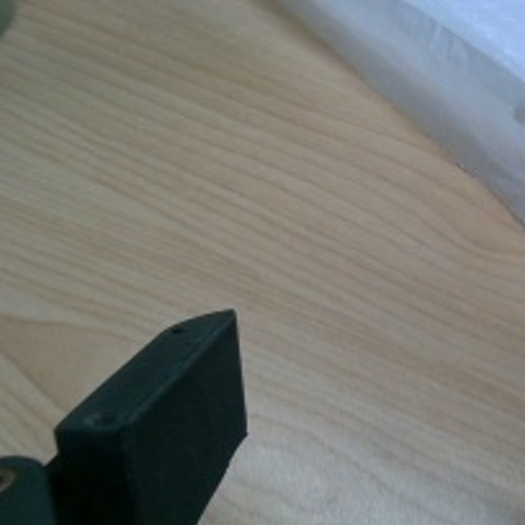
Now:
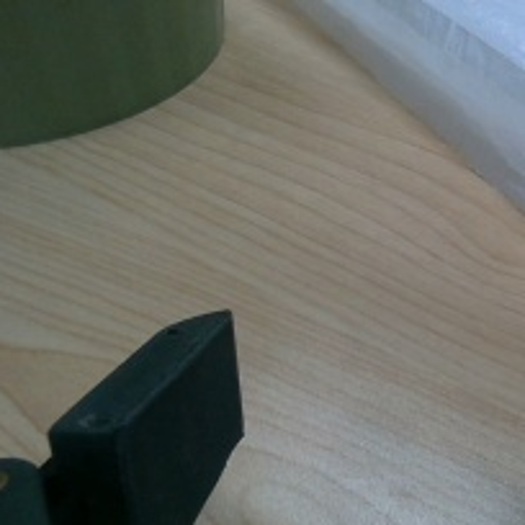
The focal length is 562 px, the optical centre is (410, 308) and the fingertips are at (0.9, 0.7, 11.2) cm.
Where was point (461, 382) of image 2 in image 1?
[442, 355]
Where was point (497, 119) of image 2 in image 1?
[479, 115]
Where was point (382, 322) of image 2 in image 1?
[368, 301]
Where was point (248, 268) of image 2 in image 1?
[242, 251]
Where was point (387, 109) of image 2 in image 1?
[375, 107]
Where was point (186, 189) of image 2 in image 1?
[184, 178]
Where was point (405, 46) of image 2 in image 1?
[393, 49]
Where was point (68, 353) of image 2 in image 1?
[72, 326]
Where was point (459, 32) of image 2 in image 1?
[444, 33]
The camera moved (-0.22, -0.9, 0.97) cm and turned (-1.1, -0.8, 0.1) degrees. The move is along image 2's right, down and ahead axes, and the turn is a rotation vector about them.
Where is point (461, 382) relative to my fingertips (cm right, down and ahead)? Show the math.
Match in image 1: (442, 355)
Lens distortion: small
Corrected for the turn = (442, 355) rotated by (1.1, 0.8, -0.1) degrees = (450, 344)
Disparity in y = 344 − 382 = -38 px
Pixels from centre = 344 − 308 = 36 px
Depth = (focal length × move down − pixels from centre × move ahead) ÷ disparity = (562 × (-0.9) − 36 × 0.97) ÷ (-38) = (-505.8 − 34.92) ÷ (-38) = -540.72 ÷ (-38) = 14.2 cm
Right of the camera = (x − centre x) × depth ÷ focal length = (461 − 410) × 14.2 ÷ 562 = 1.3 cm
Down from the camera = (y − centre y) × depth ÷ focal length = (382 − 308) × 14.2 ÷ 562 = 1.9 cm
Offset = (right, down, depth) − fingertips = (1.3, 1.9, 14.2) − (0.9, 0.7, 11.2) = (0.4, 1.2, 3.0) cm
Between the fingers? no
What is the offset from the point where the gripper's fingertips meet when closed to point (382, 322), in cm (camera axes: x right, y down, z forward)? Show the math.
Match in image 1: (368, 301)
Lens distortion: small
Corrected for the turn = (368, 301) rotated by (1.1, 0.8, -0.1) degrees = (376, 290)
Disparity in y = 290 − 322 = -32 px
Pixels from centre = 290 − 308 = -18 px
Depth = (focal length × move down − pixels from centre × move ahead) ÷ disparity = (562 × (-0.9) − (-18) × 0.97) ÷ (-32) = (-505.8 − (-17.46)) ÷ (-32) = -488.34 ÷ (-32) = 15.3 cm
Right of the camera = (x − centre x) × depth ÷ focal length = (382 − 410) × 15.3 ÷ 562 = -0.8 cm
Down from the camera = (y − centre y) × depth ÷ focal length = (322 − 308) × 15.3 ÷ 562 = 0.4 cm
Offset = (right, down, depth) − fingertips = (-0.8, 0.4, 15.3) − (0.9, 0.7, 11.2) = (-1.7, -0.3, 4.1) cm
Between the fingers? no
